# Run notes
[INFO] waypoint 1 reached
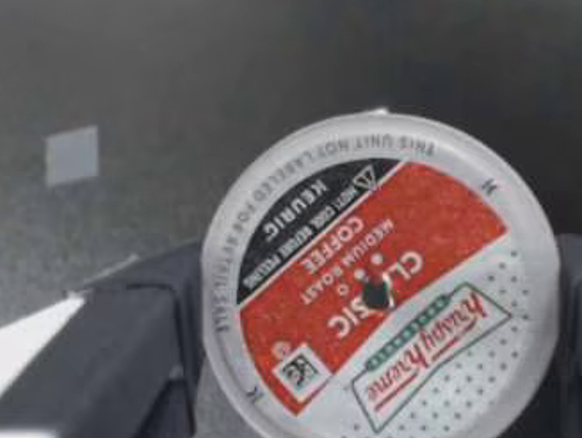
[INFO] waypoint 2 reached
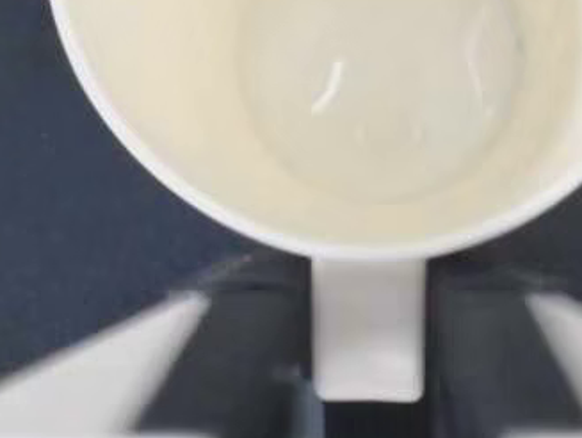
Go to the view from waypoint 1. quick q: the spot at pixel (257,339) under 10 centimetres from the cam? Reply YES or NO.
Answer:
NO
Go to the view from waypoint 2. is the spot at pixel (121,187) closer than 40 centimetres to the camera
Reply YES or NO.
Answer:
YES
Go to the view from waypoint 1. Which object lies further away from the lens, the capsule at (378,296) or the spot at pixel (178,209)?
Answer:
the spot at pixel (178,209)
